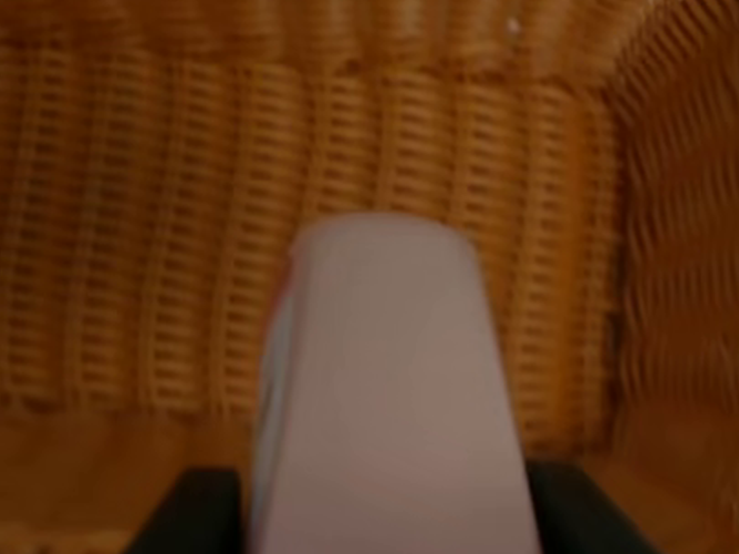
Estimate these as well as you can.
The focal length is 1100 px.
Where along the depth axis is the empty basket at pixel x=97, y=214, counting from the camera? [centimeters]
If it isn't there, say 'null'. 34.8 cm
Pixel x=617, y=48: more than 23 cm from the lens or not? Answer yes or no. yes
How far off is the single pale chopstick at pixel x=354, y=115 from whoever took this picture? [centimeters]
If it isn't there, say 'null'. null
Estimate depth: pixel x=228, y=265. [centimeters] 34.2 cm
